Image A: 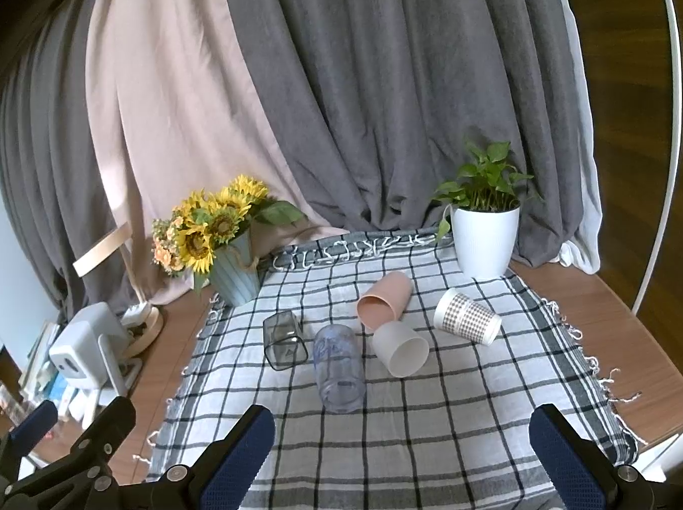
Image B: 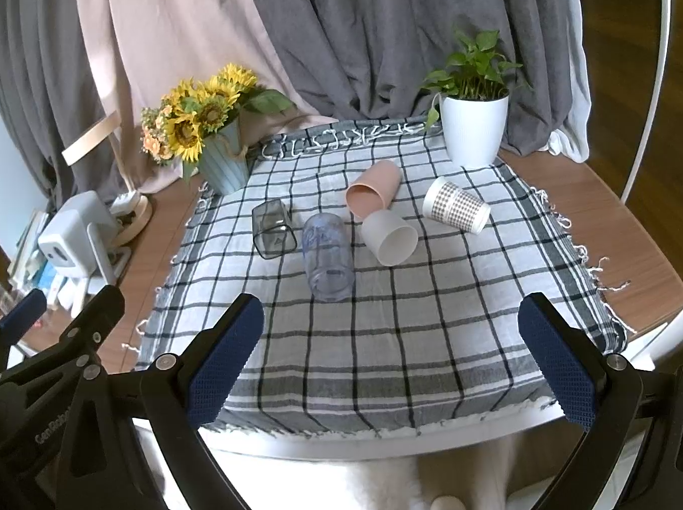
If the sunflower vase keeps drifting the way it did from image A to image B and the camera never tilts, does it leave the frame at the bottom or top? top
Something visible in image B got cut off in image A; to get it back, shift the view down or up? down
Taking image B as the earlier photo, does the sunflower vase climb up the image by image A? no
